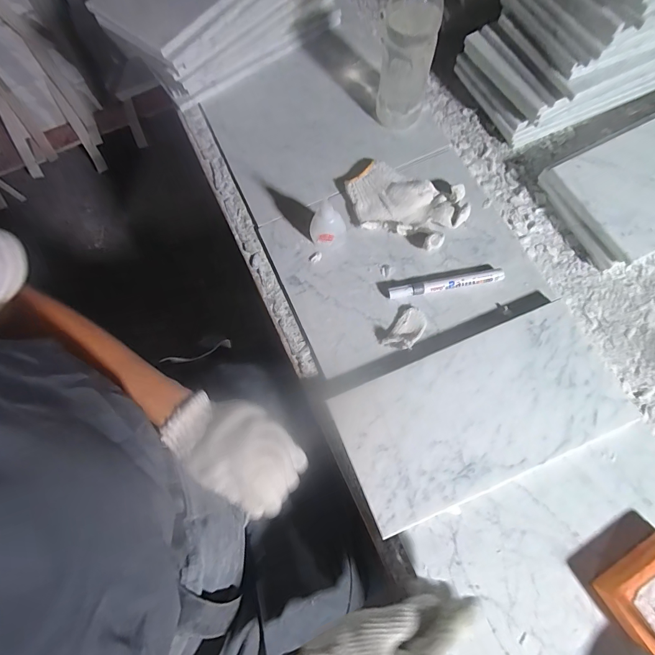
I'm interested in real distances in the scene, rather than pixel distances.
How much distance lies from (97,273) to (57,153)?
0.459 m

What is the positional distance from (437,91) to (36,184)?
1527 mm

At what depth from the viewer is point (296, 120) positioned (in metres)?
0.556

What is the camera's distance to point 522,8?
1.463ft

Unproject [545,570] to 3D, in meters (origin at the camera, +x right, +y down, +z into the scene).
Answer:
(0.223, 0.248, 0.371)

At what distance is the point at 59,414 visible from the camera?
0.684 feet

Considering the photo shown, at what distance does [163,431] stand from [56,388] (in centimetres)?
15.5

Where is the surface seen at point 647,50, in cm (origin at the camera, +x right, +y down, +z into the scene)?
(38.2, -33.1, 43.4)

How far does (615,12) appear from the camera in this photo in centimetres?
37.9

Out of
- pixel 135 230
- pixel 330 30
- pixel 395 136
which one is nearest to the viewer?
pixel 395 136

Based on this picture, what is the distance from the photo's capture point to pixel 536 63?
458mm

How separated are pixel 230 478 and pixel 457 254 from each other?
0.380 meters

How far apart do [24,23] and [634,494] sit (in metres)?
1.885

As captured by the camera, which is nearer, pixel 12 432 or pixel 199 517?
pixel 12 432

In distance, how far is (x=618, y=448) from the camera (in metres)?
0.399

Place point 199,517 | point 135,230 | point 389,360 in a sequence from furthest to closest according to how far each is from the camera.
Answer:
point 135,230 → point 389,360 → point 199,517

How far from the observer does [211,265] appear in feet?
5.236

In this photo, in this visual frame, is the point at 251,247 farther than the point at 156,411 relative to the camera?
Yes

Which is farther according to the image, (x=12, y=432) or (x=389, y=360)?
(x=389, y=360)

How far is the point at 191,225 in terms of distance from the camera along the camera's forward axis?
156.4cm

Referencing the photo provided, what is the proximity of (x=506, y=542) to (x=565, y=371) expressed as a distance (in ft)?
0.639

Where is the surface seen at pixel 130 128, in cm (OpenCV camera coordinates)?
(-73.9, -74.6, 136.7)

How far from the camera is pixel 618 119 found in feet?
1.792
